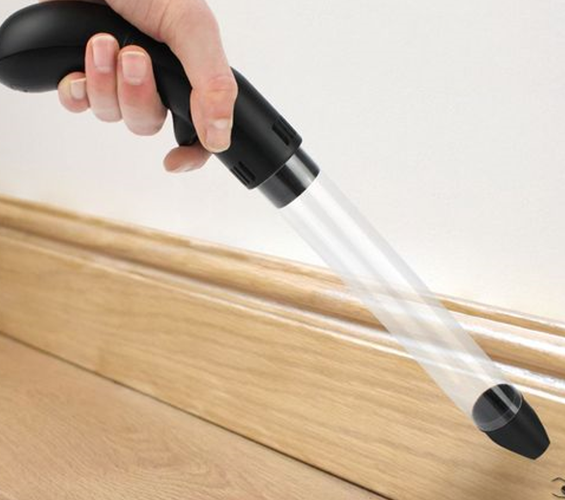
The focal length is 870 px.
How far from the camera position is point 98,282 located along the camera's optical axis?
67 centimetres

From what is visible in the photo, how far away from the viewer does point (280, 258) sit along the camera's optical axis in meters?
0.57

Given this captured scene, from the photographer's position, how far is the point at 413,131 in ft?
1.67

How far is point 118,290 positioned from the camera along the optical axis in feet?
2.16

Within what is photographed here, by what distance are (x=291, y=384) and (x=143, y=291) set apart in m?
0.15

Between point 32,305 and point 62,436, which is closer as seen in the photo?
point 62,436

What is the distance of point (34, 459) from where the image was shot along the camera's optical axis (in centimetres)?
54

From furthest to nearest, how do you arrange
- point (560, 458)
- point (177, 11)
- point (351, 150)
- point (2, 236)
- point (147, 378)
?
point (2, 236), point (147, 378), point (351, 150), point (560, 458), point (177, 11)

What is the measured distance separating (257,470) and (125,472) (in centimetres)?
8

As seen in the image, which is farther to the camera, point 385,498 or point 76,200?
point 76,200

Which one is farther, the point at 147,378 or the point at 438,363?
the point at 147,378

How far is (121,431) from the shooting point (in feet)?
1.90

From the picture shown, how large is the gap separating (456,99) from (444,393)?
0.54ft

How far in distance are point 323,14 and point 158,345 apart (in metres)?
0.26

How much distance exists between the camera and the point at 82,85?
364 mm

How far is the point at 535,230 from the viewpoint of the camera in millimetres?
473

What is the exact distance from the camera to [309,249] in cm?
57

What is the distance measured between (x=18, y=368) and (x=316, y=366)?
0.92 feet

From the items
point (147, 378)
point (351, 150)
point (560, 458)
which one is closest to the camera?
point (560, 458)

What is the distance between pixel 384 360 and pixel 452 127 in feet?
0.45

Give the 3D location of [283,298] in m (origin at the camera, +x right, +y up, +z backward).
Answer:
(0.00, -0.03, -0.55)

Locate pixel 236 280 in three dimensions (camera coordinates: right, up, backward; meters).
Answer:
(-0.03, -0.02, -0.58)

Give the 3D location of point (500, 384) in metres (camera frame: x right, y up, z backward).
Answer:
(0.10, -0.06, -0.38)
